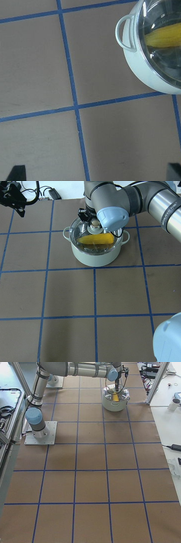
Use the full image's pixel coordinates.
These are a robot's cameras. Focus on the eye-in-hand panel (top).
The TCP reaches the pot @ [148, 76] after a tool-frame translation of 135 millimetres to the right, 45 millimetres up and 316 millimetres forward.
